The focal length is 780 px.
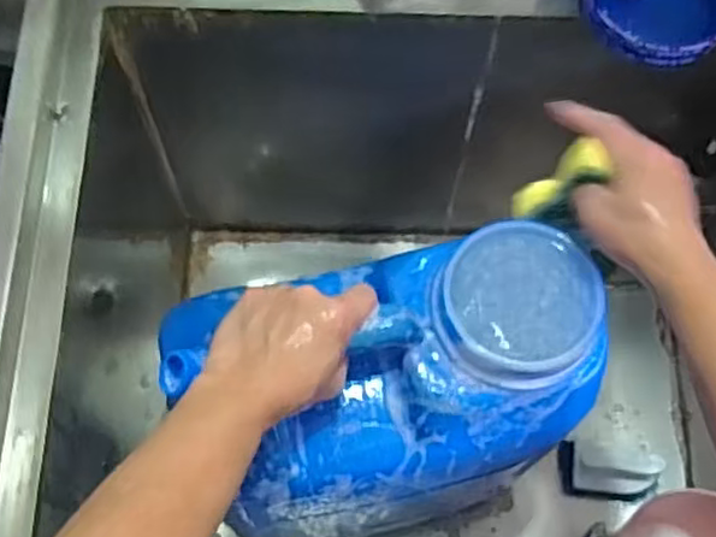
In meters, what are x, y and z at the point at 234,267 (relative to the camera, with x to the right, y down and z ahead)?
(-0.159, 0.004, 1.000)

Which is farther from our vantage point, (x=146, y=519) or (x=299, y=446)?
(x=299, y=446)

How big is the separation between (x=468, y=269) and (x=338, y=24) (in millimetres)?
499

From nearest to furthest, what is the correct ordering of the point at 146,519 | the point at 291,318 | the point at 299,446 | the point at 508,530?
the point at 146,519 → the point at 291,318 → the point at 299,446 → the point at 508,530

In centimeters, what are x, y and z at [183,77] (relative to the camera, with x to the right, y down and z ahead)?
(-20.7, -22.0, 95.6)

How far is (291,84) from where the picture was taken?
0.98 m

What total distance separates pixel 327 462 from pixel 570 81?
0.55 m

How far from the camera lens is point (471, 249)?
1.824ft

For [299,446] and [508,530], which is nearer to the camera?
[299,446]

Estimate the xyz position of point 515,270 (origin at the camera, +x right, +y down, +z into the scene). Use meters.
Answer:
(0.111, 0.004, 0.552)

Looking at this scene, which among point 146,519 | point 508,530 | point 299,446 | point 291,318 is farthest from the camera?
point 508,530

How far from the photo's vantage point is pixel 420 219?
40.34 inches

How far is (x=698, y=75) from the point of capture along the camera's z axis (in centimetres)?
80.2

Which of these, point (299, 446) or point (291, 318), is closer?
point (291, 318)

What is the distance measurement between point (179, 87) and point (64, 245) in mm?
420

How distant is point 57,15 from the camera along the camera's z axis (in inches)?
25.86

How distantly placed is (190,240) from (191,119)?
0.15 meters

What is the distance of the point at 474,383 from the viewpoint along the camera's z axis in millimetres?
536

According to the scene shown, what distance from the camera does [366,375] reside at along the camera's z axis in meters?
0.56

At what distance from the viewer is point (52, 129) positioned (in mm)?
621

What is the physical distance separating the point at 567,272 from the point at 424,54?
0.48 metres

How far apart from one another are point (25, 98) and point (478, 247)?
0.36m

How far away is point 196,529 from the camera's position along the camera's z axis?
380 millimetres
